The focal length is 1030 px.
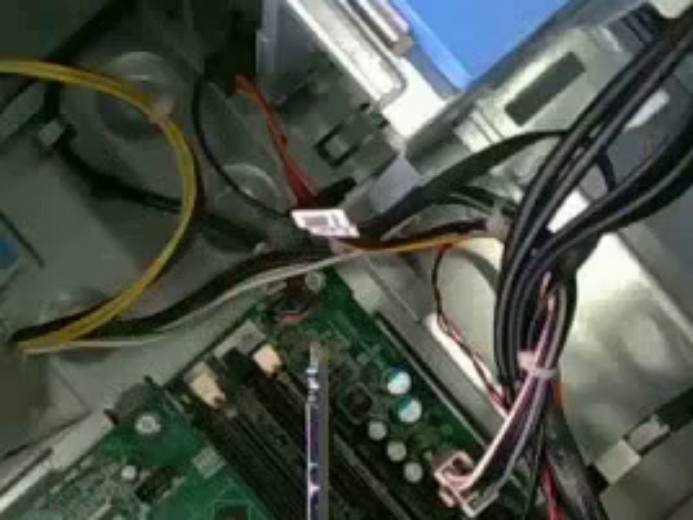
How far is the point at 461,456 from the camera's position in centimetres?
33.6

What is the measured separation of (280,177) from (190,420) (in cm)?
8.6

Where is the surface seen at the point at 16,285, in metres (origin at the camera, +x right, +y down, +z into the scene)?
(-0.111, 0.009, 0.337)

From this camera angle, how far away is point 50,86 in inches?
13.43

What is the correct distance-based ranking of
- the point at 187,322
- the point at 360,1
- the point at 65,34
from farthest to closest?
the point at 187,322 > the point at 65,34 > the point at 360,1

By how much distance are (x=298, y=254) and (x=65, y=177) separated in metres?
0.083

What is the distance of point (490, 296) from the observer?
0.345 meters

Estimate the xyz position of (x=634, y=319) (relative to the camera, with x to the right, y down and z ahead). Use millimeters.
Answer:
(98, 21, 361)

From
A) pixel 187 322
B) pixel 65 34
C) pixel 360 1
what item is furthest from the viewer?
pixel 187 322

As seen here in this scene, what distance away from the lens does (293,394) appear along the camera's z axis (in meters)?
0.336

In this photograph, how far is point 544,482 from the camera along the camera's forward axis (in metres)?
0.298

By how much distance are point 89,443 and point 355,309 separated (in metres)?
0.099

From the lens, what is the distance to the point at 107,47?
340 millimetres

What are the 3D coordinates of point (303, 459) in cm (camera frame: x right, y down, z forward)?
(-1.4, 6.6, 33.5)

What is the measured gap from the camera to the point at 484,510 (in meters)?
0.336

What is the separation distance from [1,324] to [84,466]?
0.055 m

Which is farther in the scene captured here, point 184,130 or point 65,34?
point 184,130

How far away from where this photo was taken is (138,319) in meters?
0.338

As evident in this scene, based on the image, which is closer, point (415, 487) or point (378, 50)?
point (378, 50)

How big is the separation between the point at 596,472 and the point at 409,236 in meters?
0.104

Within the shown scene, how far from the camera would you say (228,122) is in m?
0.344

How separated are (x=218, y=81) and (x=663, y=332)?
174mm

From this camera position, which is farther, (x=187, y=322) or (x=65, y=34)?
(x=187, y=322)
